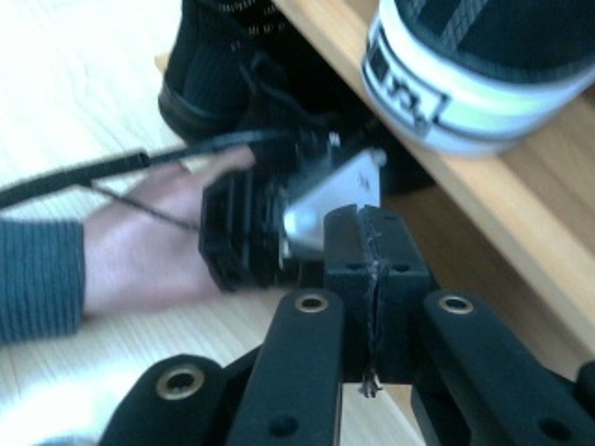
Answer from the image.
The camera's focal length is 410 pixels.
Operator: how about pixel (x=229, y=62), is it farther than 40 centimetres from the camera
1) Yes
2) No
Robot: 2
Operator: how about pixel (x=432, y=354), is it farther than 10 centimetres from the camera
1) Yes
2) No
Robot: 2
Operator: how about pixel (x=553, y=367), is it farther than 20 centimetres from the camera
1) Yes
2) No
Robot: 1
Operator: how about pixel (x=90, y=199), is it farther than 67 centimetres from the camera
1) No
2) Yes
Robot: 1
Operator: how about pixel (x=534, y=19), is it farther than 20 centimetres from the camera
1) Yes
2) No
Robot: 2
